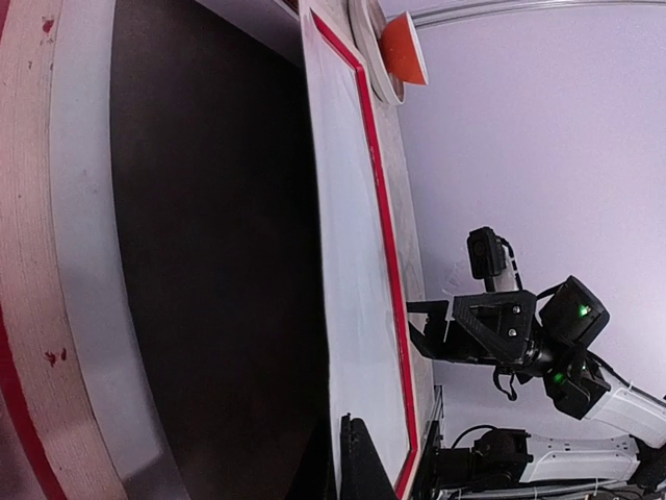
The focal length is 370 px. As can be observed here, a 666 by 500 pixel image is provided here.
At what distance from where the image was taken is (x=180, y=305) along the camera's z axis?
0.368 feet

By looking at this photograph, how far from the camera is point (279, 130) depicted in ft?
0.62

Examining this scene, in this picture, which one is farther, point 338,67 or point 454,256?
point 454,256

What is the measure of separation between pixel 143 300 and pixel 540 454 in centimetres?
51.8

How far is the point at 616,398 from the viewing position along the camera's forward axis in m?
0.32

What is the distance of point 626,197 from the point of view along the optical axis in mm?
515

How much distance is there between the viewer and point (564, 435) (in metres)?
0.58

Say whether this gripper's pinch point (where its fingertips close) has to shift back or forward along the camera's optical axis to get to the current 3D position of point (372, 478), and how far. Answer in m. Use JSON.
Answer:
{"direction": "back", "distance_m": 0.030}

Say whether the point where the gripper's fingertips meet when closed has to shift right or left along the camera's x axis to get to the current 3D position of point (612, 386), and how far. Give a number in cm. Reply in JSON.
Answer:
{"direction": "right", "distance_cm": 32.1}

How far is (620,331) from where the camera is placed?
1.747 ft

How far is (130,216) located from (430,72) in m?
0.68

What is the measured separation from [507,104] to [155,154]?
0.66 m

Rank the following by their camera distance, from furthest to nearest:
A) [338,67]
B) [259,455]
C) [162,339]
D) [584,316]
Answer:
[584,316] → [338,67] → [259,455] → [162,339]

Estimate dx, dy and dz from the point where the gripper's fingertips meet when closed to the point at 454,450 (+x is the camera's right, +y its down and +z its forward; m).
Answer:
(0.179, 0.249, 0.382)

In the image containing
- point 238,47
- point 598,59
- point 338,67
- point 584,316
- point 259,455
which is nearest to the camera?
point 259,455

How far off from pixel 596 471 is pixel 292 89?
0.61 meters

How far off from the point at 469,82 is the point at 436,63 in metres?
0.08

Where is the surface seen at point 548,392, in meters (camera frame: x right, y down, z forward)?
(0.242, 0.159, 0.345)

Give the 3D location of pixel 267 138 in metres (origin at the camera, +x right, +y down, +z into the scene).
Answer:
(-0.034, -0.057, 0.180)

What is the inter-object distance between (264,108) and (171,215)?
0.09 m

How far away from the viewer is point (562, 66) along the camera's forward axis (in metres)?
0.54

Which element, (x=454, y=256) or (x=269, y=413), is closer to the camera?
(x=269, y=413)

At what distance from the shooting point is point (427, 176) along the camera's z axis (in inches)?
25.80

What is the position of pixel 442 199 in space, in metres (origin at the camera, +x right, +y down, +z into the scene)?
(0.199, -0.094, 0.648)

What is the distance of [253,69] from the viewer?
171mm

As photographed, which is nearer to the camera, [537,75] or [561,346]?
[561,346]

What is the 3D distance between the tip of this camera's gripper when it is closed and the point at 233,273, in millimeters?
76
